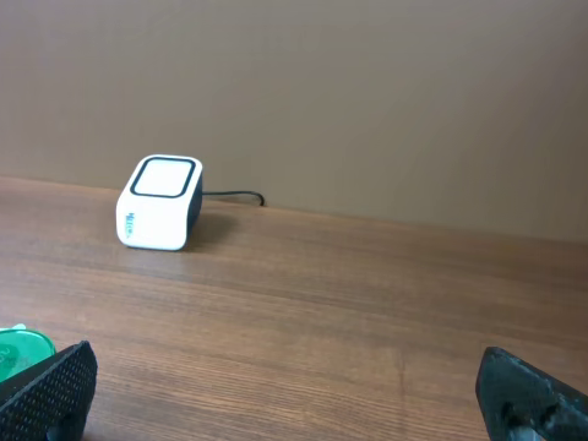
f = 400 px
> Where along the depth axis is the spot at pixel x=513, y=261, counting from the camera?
54.5 centimeters
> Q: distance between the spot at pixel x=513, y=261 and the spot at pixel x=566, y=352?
17.5 centimeters
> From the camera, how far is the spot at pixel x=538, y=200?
59.3 centimeters
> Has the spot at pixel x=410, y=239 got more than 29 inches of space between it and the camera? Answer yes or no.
no
